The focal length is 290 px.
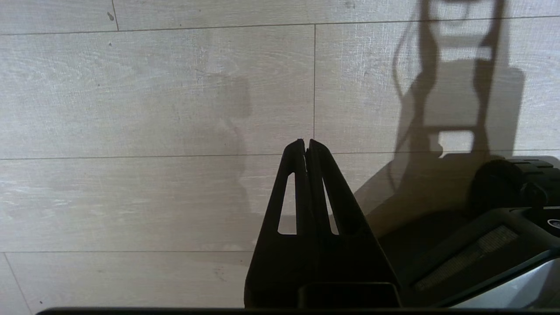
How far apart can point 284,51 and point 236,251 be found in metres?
0.370

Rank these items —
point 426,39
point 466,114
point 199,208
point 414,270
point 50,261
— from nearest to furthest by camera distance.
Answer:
point 414,270 → point 426,39 → point 466,114 → point 199,208 → point 50,261

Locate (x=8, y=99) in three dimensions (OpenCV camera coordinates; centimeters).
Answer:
(-43.9, -9.6, 45.0)

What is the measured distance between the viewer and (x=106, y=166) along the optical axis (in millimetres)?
489

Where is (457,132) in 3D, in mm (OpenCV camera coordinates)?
(279, -42, 451)

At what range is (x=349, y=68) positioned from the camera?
0.420 meters

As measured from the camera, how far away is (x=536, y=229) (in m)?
0.271

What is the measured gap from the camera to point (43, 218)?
1.745ft

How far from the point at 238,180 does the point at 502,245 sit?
36.4 cm

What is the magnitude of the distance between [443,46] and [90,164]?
0.595 metres

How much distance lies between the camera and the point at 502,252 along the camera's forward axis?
27.0 cm

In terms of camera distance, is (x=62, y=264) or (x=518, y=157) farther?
(x=62, y=264)

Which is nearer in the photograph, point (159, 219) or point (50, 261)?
point (159, 219)

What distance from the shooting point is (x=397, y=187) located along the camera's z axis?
488mm

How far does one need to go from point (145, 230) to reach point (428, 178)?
0.521 m

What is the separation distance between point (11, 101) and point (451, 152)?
71.7 centimetres

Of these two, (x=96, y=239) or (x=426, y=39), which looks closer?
(x=426, y=39)

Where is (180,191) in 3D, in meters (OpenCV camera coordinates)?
(-0.180, 0.057, 0.502)

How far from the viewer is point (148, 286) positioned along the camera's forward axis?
22.95 inches

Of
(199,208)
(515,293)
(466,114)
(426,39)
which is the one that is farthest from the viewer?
(199,208)

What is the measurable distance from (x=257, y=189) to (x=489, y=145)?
38.8 centimetres

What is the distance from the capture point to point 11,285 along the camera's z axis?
59.4cm

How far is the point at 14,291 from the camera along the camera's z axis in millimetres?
599
